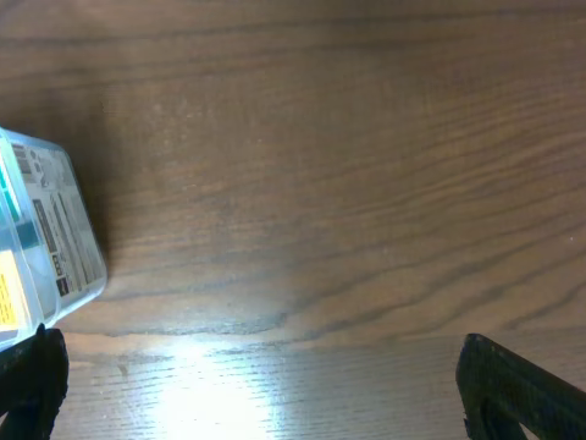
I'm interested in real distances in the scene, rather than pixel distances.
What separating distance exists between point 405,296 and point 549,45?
0.178 metres

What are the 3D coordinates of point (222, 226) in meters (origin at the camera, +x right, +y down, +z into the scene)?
(-0.047, 0.004, 0.263)

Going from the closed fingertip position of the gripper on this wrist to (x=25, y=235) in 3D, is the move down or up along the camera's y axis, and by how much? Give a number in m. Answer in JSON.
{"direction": "up", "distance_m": 0.027}

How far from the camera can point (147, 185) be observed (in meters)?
0.262

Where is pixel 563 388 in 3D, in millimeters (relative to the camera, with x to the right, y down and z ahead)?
(46, 29, 72)

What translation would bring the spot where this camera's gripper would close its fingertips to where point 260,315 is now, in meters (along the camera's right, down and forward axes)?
(-0.014, 0.030, 0.172)

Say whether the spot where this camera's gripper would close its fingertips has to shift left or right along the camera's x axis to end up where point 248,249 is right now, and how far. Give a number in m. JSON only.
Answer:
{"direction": "left", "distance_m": 0.022}

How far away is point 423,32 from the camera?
0.254 m

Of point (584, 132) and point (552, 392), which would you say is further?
point (584, 132)

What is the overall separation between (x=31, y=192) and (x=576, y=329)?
0.339 m

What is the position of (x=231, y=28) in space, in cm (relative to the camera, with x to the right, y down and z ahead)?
(-4.0, -12.5, 25.5)

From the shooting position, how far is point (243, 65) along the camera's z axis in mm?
256

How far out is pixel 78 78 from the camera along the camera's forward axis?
10.14 inches

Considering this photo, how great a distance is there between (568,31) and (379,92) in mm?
118

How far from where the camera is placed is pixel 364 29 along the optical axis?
0.254m

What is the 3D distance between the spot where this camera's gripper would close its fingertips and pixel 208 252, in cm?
17.7

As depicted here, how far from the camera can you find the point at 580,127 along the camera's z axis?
25.6 centimetres

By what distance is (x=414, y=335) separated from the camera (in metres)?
0.266

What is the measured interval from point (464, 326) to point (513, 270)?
4.7 centimetres

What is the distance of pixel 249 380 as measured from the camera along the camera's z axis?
0.270 m

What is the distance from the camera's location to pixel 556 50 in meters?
0.254

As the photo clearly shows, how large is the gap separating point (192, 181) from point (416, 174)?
146 millimetres

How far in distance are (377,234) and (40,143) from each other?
0.726 ft

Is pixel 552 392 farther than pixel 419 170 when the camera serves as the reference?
No
